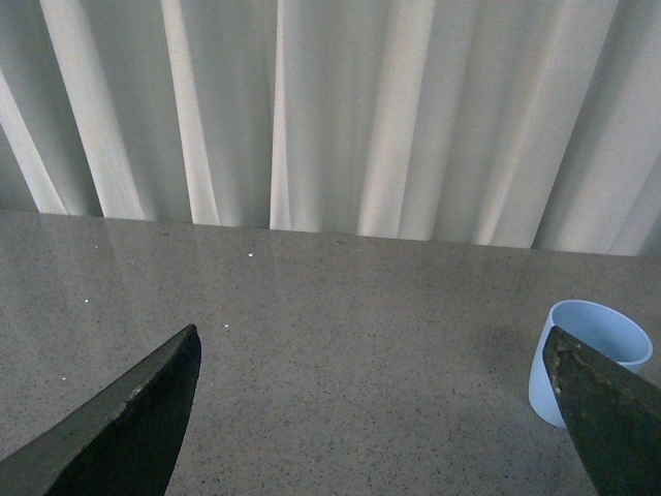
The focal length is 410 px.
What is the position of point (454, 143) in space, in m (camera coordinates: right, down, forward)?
(0.178, -0.159, 0.588)

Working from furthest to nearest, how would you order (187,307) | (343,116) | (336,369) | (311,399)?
(343,116) > (187,307) > (336,369) > (311,399)

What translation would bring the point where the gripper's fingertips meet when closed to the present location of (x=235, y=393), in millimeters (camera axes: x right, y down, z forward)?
(-101, 114, 300)

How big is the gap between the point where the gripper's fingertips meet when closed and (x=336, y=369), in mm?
345

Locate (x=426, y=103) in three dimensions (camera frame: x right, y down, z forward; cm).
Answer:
(12.6, -19.9, 54.4)

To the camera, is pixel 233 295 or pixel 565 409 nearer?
pixel 565 409

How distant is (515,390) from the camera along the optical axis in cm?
41.3

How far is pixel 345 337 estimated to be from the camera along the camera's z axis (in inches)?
18.70

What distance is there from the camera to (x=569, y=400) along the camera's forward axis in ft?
0.293

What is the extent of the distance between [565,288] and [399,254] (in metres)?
0.236

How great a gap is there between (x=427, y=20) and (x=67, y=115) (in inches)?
21.34

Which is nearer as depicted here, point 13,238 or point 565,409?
point 565,409

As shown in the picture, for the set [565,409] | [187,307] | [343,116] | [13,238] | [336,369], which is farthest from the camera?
[13,238]

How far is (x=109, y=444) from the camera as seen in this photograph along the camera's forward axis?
0.065 meters

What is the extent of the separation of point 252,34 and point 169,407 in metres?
0.575

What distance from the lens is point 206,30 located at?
516 mm

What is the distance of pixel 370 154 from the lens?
606 millimetres

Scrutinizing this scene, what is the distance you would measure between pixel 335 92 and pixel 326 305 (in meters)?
0.293

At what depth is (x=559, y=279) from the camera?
1.928 feet

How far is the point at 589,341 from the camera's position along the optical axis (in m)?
0.383

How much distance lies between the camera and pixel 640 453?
0.072m

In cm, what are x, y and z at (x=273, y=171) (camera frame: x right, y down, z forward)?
(-8.6, -12.5, 62.1)

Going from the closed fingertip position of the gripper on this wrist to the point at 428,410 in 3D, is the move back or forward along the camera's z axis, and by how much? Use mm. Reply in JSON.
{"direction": "forward", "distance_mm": 288}

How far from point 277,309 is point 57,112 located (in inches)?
18.30

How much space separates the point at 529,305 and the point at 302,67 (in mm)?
426

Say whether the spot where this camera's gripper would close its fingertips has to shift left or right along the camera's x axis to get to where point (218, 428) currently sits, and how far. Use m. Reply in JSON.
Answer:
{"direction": "left", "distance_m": 0.110}

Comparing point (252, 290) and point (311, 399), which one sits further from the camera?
point (252, 290)
